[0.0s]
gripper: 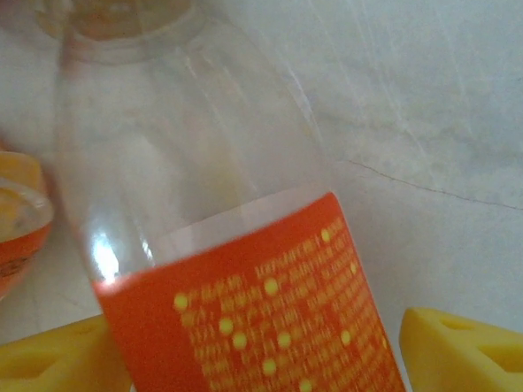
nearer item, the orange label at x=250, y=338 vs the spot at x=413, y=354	The orange label at x=250, y=338
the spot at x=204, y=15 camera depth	10.4cm
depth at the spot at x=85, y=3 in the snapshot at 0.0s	10.2cm
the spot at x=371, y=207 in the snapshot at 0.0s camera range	10.9cm
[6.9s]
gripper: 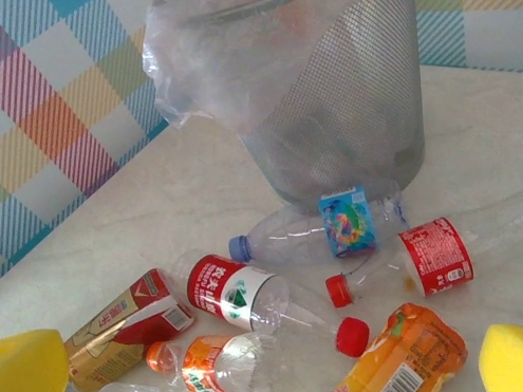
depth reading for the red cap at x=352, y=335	35.5cm
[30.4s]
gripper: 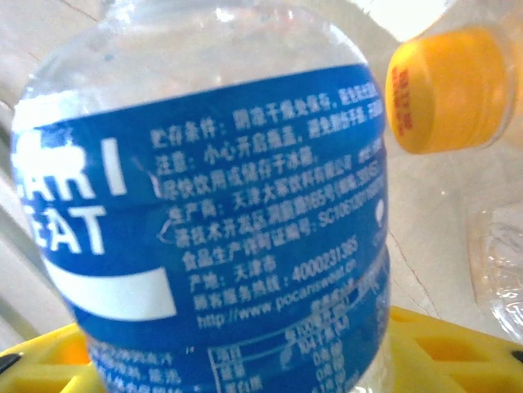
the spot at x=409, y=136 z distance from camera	8.5cm
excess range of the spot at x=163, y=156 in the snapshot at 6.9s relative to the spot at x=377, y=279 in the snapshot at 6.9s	37.2cm
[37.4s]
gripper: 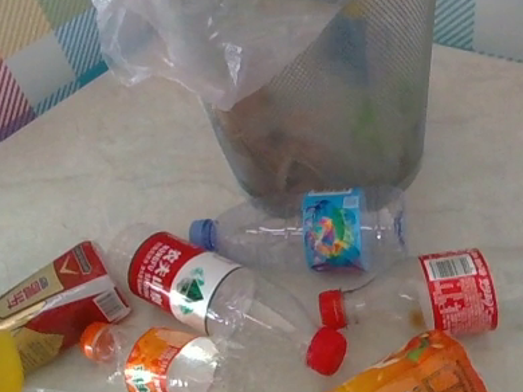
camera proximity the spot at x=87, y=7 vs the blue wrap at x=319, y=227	The blue wrap at x=319, y=227
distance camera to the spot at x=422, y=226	49.4cm
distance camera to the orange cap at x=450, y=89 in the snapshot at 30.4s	7.3cm
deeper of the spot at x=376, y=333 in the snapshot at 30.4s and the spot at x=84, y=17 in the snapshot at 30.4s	The spot at x=84, y=17 in the snapshot at 30.4s
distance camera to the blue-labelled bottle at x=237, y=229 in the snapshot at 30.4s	4.7cm
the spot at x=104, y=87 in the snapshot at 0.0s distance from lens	10.7cm
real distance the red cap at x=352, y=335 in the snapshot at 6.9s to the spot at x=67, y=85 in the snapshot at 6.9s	65.1cm
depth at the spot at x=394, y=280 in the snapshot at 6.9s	38.4cm
